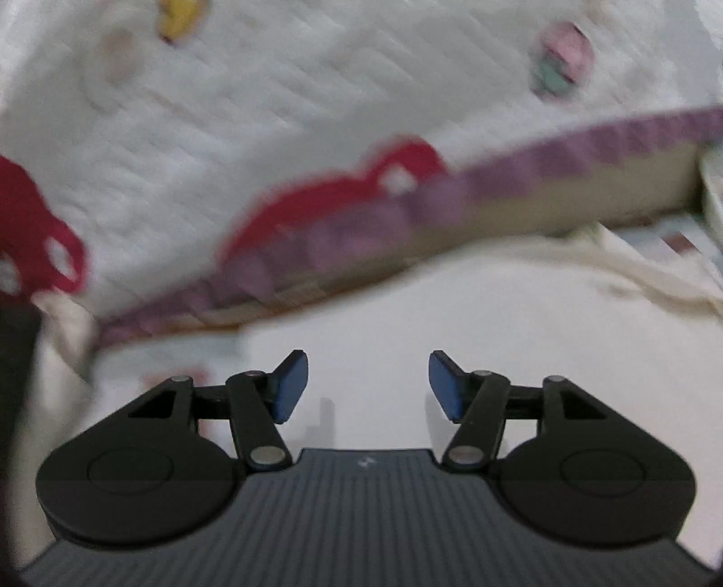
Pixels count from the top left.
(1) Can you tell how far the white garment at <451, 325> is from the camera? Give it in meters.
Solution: around 0.254 m
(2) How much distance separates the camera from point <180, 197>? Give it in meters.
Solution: around 0.186 m
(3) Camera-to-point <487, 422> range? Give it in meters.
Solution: around 0.072 m
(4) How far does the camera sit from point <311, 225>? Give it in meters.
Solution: around 0.223 m
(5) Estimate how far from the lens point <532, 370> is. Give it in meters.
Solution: around 0.216 m
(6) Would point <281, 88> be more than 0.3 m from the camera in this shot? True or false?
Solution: false
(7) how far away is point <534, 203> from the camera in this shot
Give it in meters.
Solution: around 0.243 m
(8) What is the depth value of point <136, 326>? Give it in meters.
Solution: around 0.246 m
